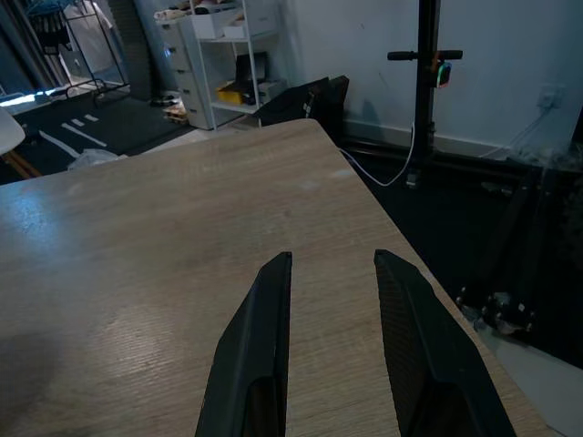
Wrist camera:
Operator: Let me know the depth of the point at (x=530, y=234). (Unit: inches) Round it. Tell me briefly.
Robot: The camera is 41 in from the point at (x=530, y=234).
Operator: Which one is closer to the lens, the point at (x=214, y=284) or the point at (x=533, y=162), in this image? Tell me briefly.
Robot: The point at (x=214, y=284) is closer to the camera.
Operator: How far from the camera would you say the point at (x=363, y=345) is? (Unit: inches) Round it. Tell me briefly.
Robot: The depth is 9 in.
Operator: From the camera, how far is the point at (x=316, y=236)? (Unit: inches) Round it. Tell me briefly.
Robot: Looks like 13 in.
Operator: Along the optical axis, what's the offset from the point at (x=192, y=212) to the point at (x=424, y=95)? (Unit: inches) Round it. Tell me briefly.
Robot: The gap is 36 in.
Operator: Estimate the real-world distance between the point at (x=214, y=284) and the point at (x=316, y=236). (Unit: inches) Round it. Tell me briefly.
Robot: Roughly 4 in.
